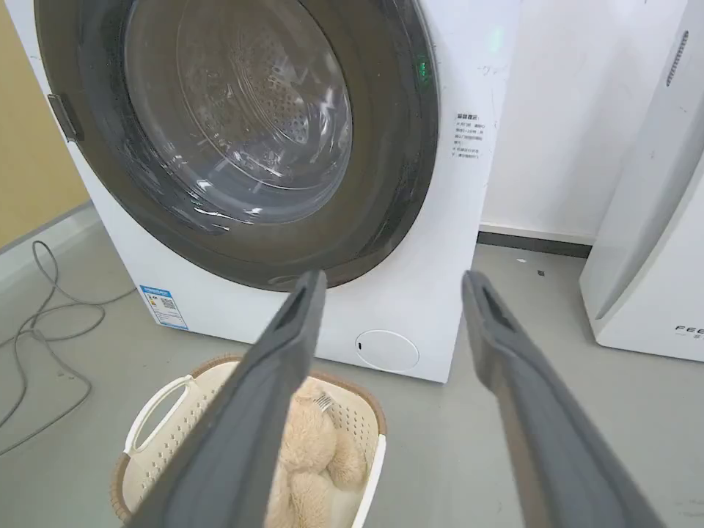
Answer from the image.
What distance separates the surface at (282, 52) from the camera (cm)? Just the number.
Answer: 41.7
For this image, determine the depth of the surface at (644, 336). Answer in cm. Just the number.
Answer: 64.9
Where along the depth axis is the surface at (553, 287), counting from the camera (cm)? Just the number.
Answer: 86.6
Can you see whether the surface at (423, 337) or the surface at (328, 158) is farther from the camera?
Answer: surface at (423, 337)
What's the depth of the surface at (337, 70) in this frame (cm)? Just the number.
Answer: 39.8
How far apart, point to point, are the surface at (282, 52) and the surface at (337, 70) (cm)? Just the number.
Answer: 7.2
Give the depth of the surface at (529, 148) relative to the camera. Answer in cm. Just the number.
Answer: 82.1
